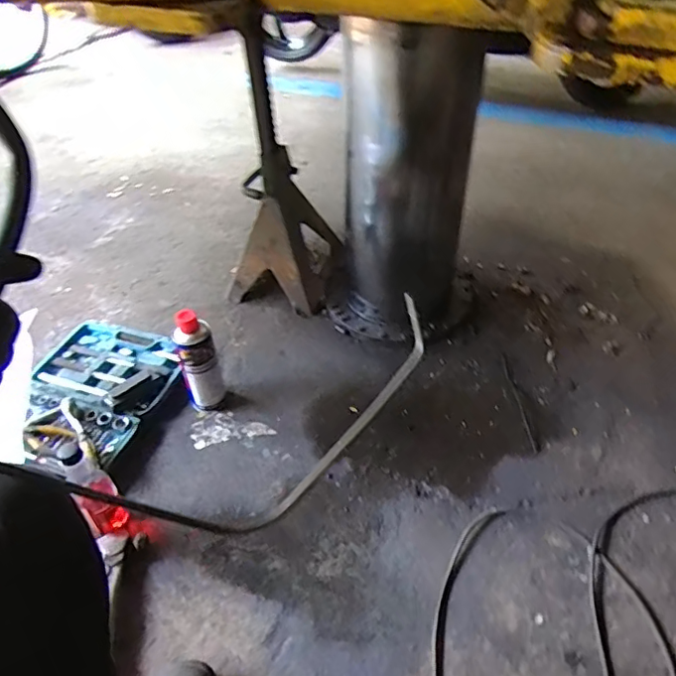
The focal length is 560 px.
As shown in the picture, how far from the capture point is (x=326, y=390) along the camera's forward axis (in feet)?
3.559

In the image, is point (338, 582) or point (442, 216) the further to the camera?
point (442, 216)

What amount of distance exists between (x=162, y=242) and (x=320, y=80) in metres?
1.421

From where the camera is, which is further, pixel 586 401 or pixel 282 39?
pixel 282 39

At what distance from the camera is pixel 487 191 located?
4.775 ft

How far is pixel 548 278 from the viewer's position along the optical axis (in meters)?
1.295

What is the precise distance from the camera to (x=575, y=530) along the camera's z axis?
0.846 m

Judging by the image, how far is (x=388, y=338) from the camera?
114.4 cm

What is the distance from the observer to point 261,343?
1192mm

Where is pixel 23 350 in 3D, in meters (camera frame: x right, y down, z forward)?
(-0.578, 0.024, 1.025)

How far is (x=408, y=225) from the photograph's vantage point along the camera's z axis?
1.041 m

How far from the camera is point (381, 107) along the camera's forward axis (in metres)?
0.963

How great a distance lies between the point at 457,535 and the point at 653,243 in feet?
3.278

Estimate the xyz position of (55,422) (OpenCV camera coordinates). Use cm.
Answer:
(-50.5, 15.1, 99.6)

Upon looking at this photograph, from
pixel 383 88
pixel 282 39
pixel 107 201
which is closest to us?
pixel 383 88

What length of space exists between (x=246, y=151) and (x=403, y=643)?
1.797m

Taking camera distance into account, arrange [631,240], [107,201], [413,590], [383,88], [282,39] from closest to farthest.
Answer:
1. [413,590]
2. [383,88]
3. [631,240]
4. [107,201]
5. [282,39]

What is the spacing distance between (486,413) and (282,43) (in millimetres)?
1921

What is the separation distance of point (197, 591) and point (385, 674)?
29.0 cm

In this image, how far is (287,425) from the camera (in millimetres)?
1033

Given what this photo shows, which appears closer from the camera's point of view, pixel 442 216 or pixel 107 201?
pixel 442 216

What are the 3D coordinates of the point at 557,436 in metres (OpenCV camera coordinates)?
(0.389, 0.174, 0.979)

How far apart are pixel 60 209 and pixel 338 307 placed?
1077 mm
